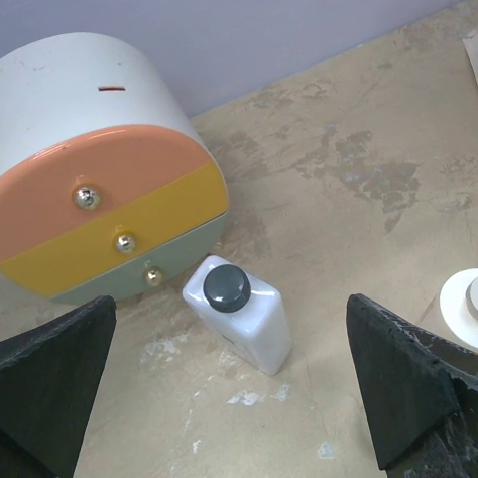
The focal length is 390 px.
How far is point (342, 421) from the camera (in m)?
0.401
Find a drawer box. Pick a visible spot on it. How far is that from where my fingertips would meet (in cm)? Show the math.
Where the fingertips would meet: at (229, 305), depth ≈ 14.8 cm
Drawer box: at (95, 196), depth ≈ 32.1 cm
Forward = object depth − fingertip depth = 32.1 − 14.8 = 17.3 cm
Right of the fingertips ≈ -12.0 cm
Down from the fingertips ≈ -6.0 cm
Distance = √(forward² + right² + down²) = √(17.3² + (-12.0)² + (-6.0)²) = 21.9 cm
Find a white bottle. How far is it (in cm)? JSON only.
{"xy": [261, 332], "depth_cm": 30.5}
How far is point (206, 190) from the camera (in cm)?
39.2
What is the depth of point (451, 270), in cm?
45.9
